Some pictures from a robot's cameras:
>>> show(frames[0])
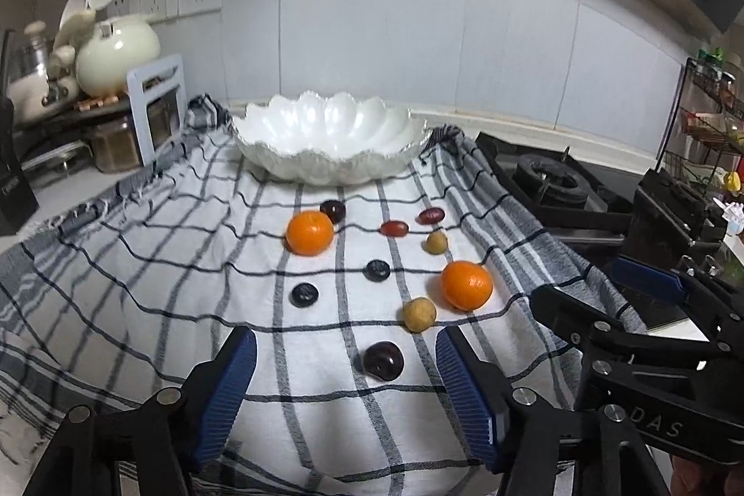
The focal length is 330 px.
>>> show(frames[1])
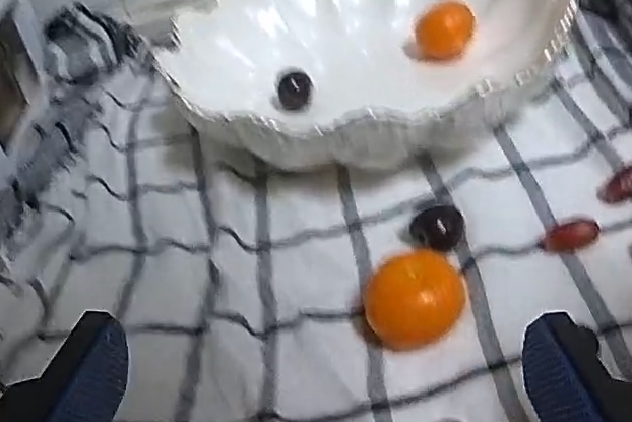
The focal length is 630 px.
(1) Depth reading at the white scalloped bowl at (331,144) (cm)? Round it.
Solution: 33
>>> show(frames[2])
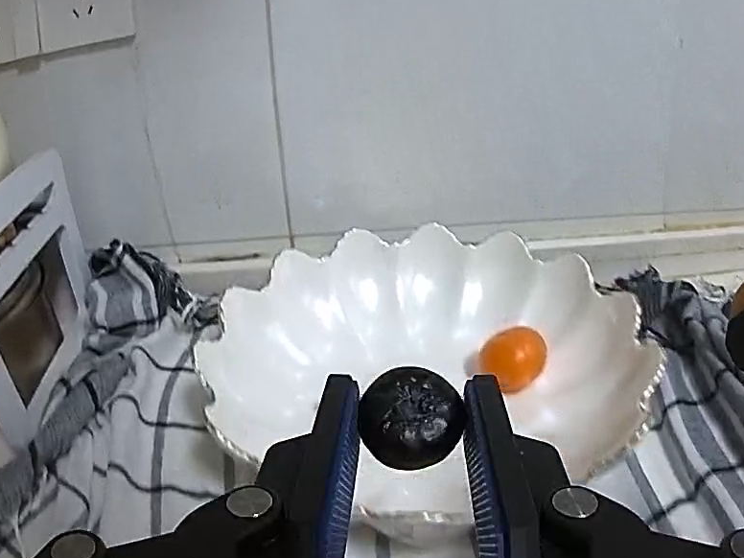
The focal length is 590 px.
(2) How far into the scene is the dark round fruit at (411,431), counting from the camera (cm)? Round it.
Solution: 11
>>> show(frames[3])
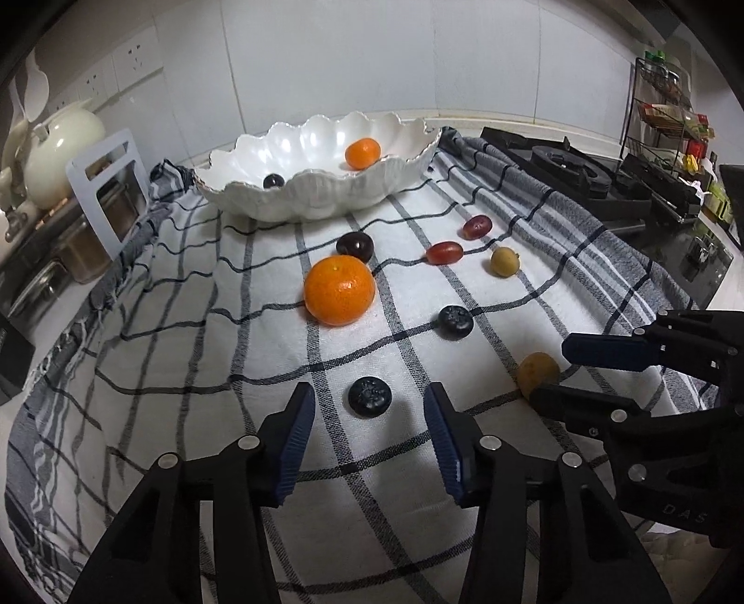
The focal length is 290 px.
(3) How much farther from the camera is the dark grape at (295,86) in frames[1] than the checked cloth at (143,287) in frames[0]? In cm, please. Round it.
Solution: 15
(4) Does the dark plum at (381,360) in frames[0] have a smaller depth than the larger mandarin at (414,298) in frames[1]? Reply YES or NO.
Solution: YES.
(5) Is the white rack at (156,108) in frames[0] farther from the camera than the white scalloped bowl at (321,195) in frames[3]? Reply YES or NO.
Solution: YES.
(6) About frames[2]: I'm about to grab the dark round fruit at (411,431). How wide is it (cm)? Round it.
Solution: 2
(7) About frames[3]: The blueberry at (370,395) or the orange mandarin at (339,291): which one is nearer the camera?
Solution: blueberry
